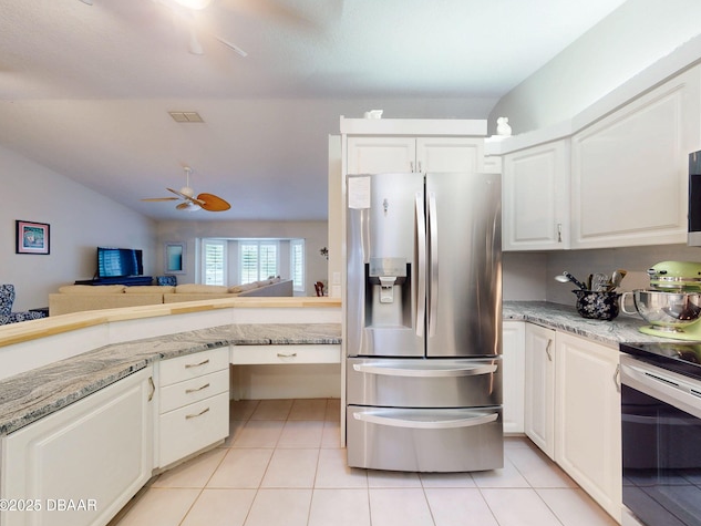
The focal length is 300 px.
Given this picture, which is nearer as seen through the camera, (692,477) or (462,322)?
(692,477)

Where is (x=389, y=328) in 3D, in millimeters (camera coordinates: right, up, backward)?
(213, -360, -1640)

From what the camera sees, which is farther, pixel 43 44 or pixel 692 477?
pixel 43 44

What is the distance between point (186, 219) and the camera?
804 cm

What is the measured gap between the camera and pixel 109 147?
4549 millimetres

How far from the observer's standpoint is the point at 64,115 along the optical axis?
3.86 meters

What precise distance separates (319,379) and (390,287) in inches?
55.3

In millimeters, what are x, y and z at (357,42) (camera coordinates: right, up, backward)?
(48, 1587, -2154)

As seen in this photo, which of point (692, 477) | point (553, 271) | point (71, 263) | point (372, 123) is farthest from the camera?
point (71, 263)

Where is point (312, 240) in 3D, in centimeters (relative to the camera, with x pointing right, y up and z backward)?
(-104, 61, -827)

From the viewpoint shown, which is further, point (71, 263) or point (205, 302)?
point (71, 263)

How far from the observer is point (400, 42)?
213 cm

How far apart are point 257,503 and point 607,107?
2742 mm

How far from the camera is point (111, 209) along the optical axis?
6623mm

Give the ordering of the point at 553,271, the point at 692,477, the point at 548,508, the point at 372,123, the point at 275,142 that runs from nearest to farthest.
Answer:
the point at 692,477, the point at 548,508, the point at 372,123, the point at 553,271, the point at 275,142

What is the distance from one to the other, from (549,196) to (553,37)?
43.4 inches

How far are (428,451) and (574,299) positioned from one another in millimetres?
1558

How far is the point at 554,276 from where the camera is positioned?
240 centimetres

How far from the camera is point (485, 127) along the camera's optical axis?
1.98 m

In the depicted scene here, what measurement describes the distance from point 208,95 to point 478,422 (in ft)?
12.3

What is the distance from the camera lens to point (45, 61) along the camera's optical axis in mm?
2515

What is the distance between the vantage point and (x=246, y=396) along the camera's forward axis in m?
2.61

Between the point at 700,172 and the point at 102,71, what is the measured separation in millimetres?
4023
